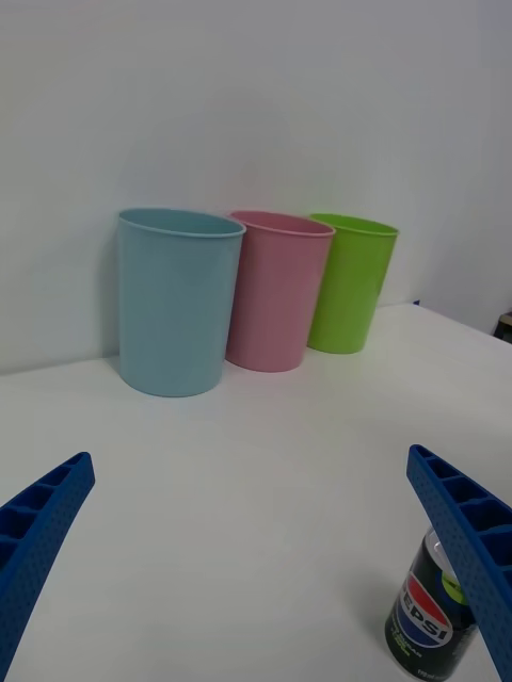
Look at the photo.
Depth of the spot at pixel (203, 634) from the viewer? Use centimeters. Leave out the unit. 30.0
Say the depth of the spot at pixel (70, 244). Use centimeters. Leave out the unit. 54.9
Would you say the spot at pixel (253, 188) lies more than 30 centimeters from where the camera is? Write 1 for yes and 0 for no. 1
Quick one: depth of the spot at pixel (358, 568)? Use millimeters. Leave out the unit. 366
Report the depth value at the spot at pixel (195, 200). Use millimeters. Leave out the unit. 628
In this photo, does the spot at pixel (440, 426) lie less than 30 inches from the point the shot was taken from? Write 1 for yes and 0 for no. 1
